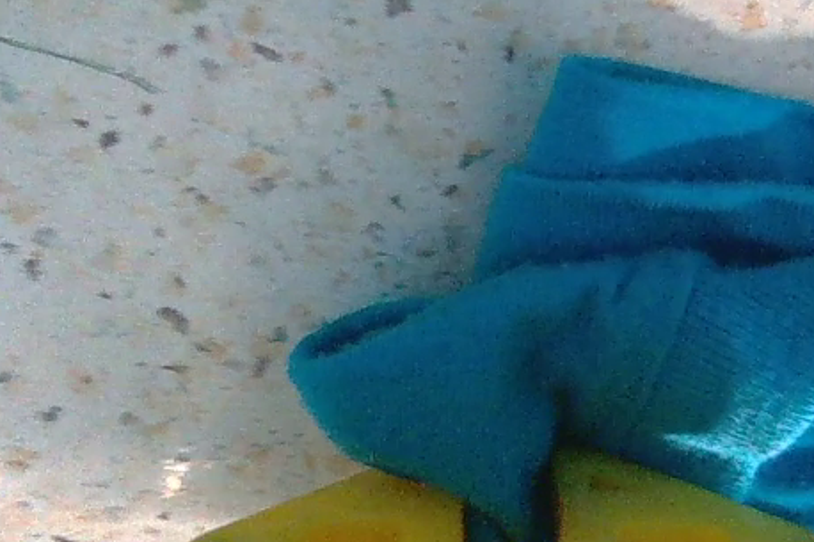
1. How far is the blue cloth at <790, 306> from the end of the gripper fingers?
approx. 0.043 metres
